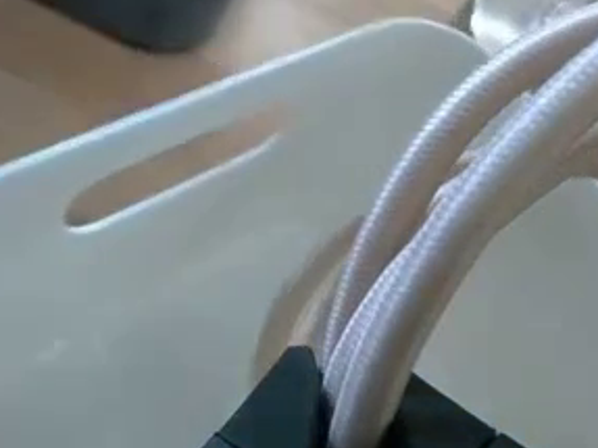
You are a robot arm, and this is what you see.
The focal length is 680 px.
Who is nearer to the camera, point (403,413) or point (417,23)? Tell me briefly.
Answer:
Point (403,413), by the look of it.
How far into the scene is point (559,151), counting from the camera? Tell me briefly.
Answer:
About 0.076 m.
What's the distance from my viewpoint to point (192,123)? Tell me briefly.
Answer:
About 0.129 m from the camera.
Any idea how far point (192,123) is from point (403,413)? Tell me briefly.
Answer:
About 0.071 m apart.
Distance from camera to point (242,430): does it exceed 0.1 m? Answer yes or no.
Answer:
No.
